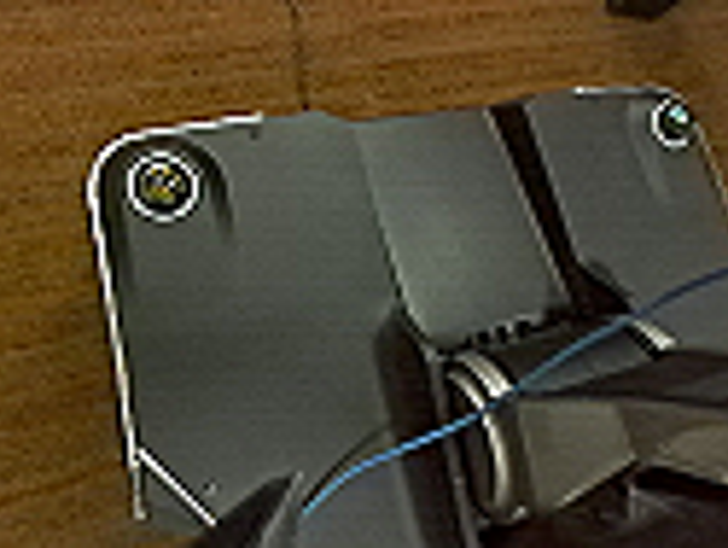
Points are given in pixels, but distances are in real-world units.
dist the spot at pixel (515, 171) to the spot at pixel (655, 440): 0.349 m
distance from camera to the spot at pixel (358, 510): 0.393 m
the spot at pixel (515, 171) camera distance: 0.561 m
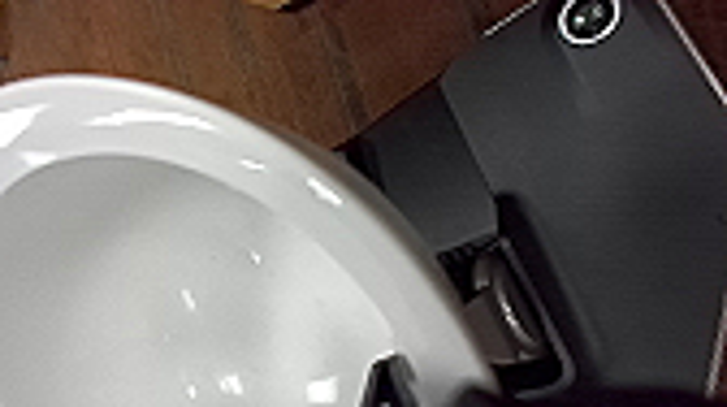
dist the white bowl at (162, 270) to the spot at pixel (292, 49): 0.916 m
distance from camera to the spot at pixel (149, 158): 0.118 m
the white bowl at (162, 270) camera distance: 0.163 m
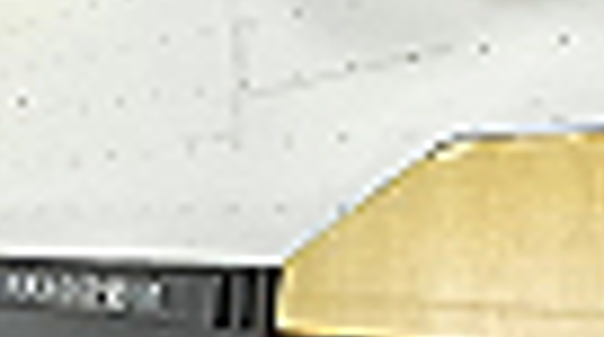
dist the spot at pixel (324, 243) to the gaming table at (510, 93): 0.073 m
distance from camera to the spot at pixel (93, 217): 0.334 m
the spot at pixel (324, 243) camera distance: 0.250 m
